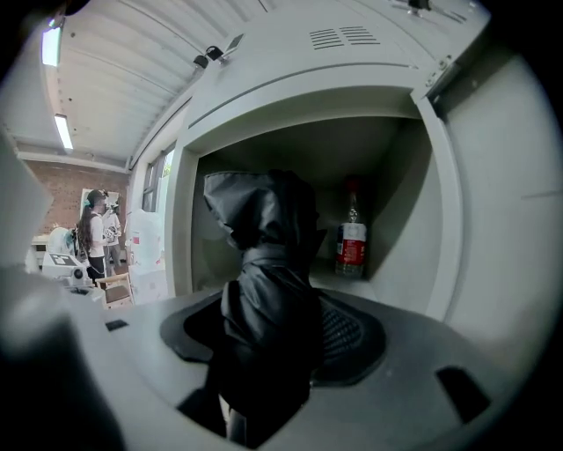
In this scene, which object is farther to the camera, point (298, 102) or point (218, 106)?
point (218, 106)

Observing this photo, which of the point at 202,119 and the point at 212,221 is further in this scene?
the point at 212,221

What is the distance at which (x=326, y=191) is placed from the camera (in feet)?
1.300

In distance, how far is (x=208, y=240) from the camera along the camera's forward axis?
18.9 centimetres

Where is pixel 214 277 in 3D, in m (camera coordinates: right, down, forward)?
(-0.105, 0.087, 0.196)

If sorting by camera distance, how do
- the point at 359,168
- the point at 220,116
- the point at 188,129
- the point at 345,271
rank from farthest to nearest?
the point at 345,271
the point at 359,168
the point at 188,129
the point at 220,116

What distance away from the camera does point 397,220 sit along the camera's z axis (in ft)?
0.469

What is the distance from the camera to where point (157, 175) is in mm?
1861

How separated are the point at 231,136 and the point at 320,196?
0.338 m

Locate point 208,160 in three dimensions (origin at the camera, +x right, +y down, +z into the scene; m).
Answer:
(-0.109, -0.099, 0.181)

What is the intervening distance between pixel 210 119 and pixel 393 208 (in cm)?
26.2

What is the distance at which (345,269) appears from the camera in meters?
0.260

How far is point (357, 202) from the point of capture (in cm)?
26.7

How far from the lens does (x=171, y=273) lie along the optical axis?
5.68 inches

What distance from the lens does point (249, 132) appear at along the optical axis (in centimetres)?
12.2

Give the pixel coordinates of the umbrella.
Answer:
(264, 265)

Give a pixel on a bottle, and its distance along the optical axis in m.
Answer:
(351, 240), 0.258 m

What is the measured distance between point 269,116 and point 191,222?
160 mm

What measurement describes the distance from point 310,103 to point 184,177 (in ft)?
0.555
